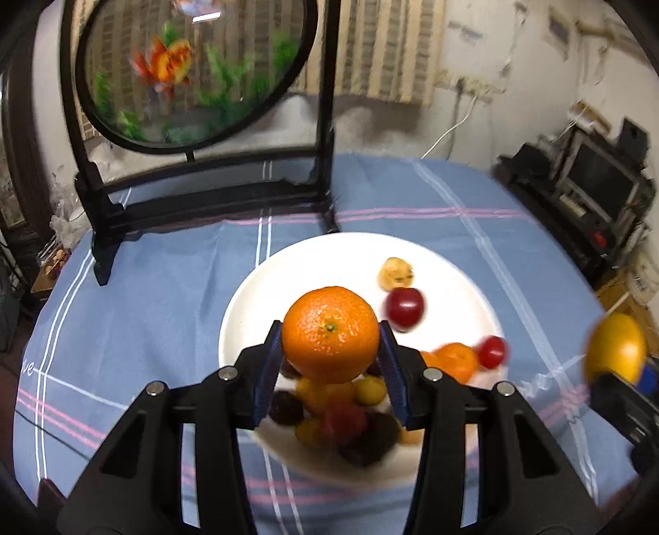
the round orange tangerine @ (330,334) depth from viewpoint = 96 mm
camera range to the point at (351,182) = 419 mm
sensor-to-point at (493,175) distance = 1076 mm
